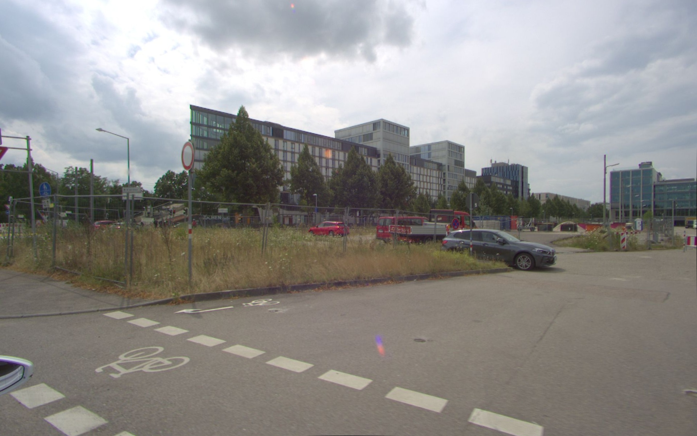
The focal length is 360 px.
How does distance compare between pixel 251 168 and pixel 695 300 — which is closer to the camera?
pixel 695 300

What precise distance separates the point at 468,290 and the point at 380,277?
2248mm

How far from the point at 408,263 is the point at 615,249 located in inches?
770

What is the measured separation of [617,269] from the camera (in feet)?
43.5

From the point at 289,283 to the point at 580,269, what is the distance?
11.3 m

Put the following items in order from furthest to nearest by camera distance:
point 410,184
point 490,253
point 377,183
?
point 410,184 > point 377,183 > point 490,253

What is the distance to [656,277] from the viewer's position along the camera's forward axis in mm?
11328

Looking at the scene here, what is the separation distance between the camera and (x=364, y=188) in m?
55.0

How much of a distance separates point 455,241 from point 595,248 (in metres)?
17.2

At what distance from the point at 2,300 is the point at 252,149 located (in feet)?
118

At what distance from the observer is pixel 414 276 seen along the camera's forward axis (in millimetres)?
10167

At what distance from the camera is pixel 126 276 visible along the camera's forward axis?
23.6 ft

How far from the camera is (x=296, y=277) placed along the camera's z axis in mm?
8643

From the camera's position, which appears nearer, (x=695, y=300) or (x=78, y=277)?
(x=78, y=277)

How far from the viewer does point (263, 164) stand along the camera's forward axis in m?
41.0

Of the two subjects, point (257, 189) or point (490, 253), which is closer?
point (490, 253)

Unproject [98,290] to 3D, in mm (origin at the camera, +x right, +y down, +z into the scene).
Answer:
(-5150, 1294, 7330)

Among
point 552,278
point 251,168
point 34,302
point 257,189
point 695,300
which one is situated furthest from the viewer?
point 257,189

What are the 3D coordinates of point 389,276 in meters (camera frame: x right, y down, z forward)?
(1.11, 1.36, 9.71)

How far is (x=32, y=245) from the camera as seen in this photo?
11.4 meters

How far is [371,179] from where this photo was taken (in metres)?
58.2

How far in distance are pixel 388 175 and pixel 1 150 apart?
56635 millimetres

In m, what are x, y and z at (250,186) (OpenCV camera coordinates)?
(-12.08, -4.50, 43.60)
